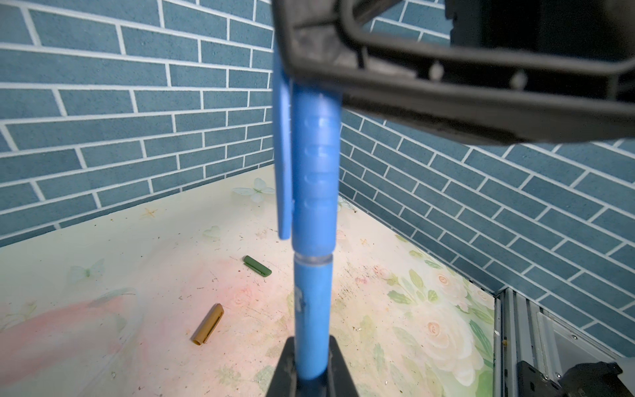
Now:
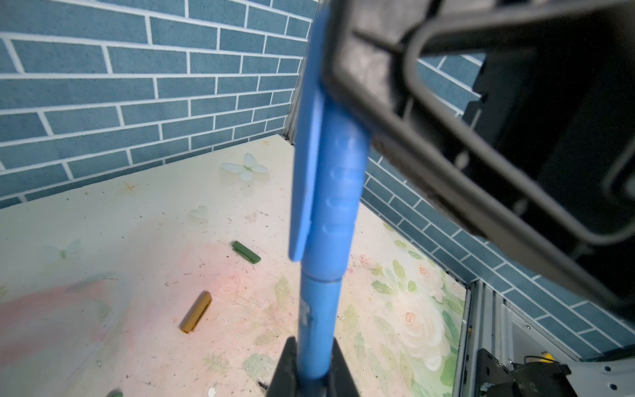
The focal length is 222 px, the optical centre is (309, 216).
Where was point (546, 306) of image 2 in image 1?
[591, 311]
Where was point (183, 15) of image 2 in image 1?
[196, 61]
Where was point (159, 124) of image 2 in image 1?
[176, 155]
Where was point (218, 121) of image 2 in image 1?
[229, 150]
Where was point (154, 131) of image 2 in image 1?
[172, 161]
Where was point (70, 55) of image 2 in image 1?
[104, 99]
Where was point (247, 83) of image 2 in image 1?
[254, 115]
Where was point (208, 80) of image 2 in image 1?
[219, 114]
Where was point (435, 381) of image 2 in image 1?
[469, 396]
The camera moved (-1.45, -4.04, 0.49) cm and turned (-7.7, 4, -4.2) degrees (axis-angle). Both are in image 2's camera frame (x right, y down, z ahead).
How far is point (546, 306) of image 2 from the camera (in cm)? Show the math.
In image 1: (591, 311)
Lens distortion: small, but non-square pixels can throw off triangulation
Depth ~ 55.9 cm
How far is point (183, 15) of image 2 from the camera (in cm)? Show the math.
In image 1: (196, 61)
Lens distortion: small, but non-square pixels can throw off triangulation
Depth ~ 35.9 cm
